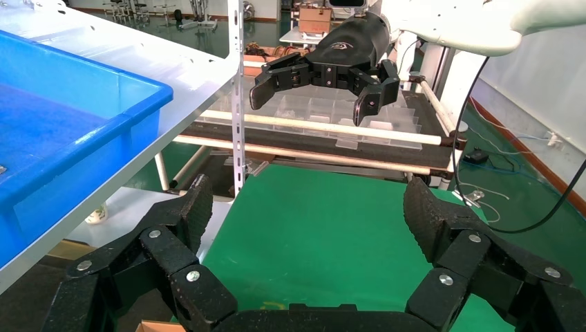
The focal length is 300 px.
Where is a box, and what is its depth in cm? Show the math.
Pixel: (314, 16)
Edges: (299, 20), (330, 21)
Span in the image = sqrt((330 - 299)^2 + (21 - 20)^2) = 31 px
True span: about 28.2 cm
Depth = focal length * true span / span in the image = 300 * 28.2 / 31 = 272.9 cm
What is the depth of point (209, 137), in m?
1.04
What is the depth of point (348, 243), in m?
0.60
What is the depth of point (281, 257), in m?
0.56
